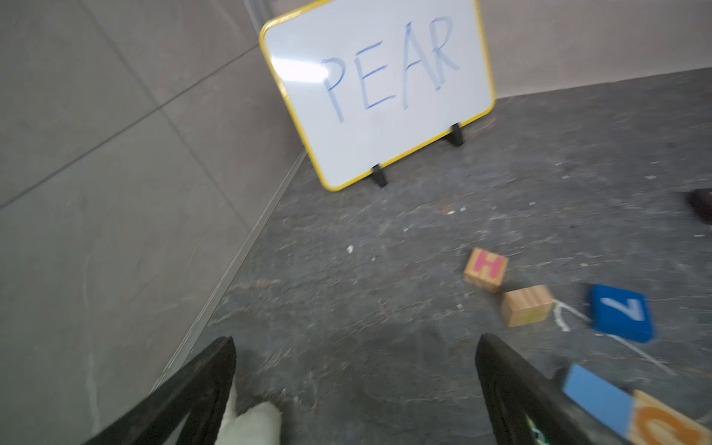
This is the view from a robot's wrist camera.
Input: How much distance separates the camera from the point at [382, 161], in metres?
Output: The camera is 0.373 m from the point at [382, 161].
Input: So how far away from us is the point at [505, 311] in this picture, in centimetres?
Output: I'd estimate 20.5 cm.
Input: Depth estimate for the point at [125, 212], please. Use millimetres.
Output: Maybe 286 mm.
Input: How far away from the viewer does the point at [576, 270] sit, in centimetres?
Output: Close to 22.3 cm.
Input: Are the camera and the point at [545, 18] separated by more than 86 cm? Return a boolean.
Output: false
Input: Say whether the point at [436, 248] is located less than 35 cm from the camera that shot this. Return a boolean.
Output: true
